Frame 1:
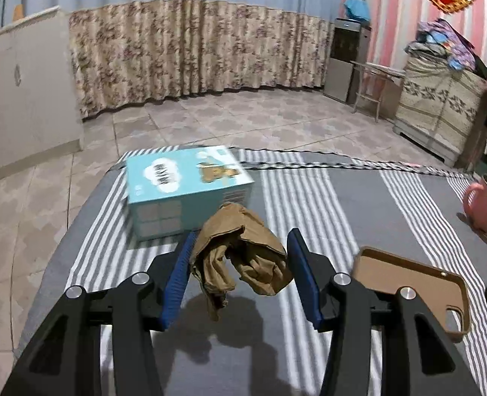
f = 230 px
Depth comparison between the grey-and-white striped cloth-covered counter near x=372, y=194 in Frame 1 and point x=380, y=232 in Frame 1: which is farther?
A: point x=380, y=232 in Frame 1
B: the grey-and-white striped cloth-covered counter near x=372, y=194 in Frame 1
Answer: B
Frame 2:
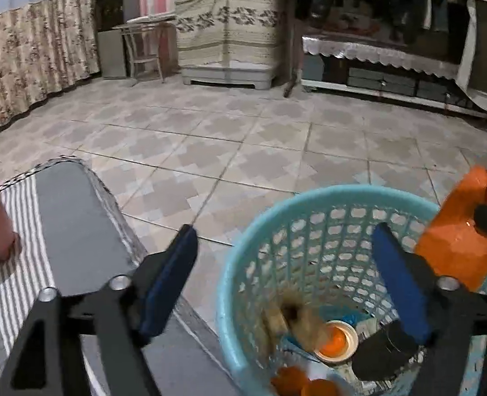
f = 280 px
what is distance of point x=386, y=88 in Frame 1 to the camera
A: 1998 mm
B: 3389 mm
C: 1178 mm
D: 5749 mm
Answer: A
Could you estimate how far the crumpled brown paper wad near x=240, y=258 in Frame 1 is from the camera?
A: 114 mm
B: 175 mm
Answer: A
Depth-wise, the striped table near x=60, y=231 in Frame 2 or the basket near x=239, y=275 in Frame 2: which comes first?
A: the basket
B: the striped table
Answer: A
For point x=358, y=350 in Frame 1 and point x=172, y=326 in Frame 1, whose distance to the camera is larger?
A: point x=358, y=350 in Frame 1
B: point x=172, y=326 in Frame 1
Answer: B
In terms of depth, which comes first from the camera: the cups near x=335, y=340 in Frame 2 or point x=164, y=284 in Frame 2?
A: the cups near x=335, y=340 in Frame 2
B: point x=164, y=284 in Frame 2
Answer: B
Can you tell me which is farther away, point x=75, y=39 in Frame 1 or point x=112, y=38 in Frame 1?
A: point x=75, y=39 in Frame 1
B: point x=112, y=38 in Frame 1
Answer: B
